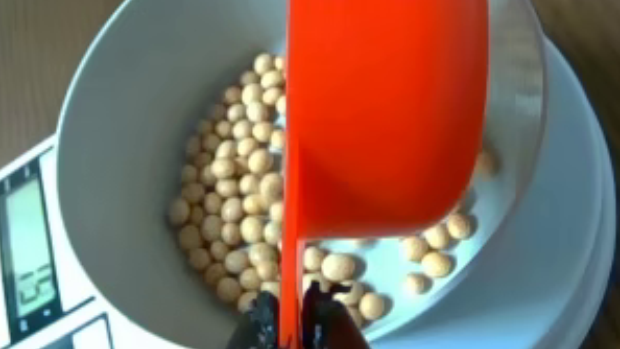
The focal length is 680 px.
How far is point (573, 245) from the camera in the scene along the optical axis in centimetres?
17.1

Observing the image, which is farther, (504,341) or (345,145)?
(504,341)

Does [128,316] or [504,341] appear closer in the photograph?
[128,316]

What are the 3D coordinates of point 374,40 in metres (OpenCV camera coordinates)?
(0.009, -0.019, 0.096)

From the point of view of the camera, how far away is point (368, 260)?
0.583ft

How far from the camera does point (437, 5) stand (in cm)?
9.8

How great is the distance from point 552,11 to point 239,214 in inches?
5.44

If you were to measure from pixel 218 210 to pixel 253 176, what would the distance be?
0.045ft

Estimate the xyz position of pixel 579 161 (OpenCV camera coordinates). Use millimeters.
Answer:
(69, -4, 177)

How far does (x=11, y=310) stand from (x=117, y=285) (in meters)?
0.106

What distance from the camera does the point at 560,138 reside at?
0.180m

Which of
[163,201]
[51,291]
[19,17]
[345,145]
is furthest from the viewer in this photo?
[19,17]

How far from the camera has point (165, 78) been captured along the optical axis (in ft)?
0.650

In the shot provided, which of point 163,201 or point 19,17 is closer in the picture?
point 163,201

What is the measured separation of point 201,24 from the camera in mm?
198

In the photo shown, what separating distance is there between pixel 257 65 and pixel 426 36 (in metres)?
0.117

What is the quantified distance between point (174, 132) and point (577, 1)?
0.149 m

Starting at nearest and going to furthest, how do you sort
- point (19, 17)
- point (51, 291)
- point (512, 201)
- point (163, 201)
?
point (512, 201) → point (163, 201) → point (51, 291) → point (19, 17)

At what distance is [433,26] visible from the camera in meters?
0.097

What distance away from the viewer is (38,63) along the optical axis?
0.312 metres

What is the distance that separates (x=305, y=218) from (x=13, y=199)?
195mm

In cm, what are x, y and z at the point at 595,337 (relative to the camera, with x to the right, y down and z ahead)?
(8.0, 4.5, 19.7)

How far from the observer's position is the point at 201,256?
0.188 metres
